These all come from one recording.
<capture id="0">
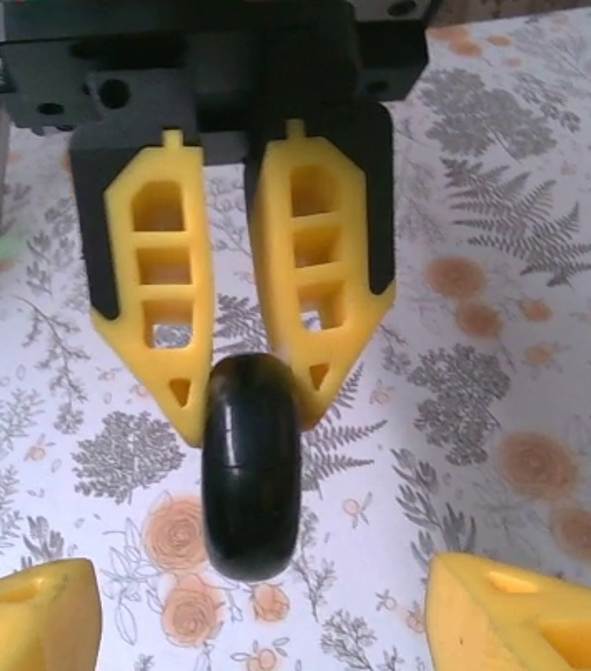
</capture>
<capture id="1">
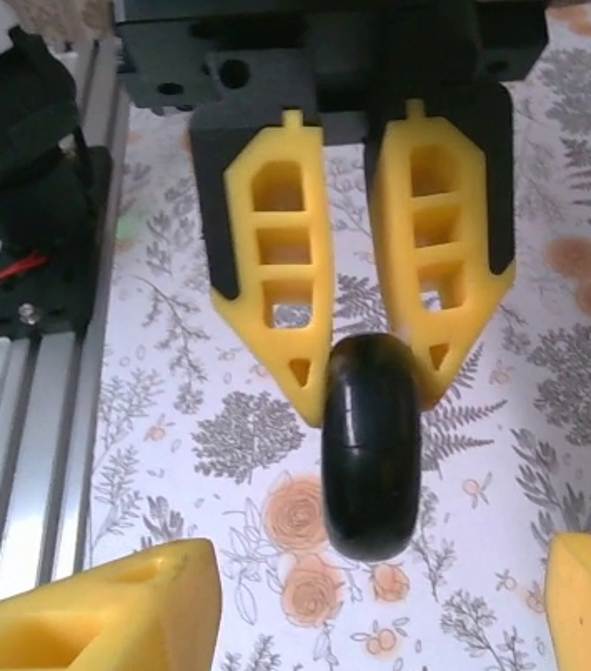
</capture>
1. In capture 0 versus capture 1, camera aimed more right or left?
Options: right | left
right
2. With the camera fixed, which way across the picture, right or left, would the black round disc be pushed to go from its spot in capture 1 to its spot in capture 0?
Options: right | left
left
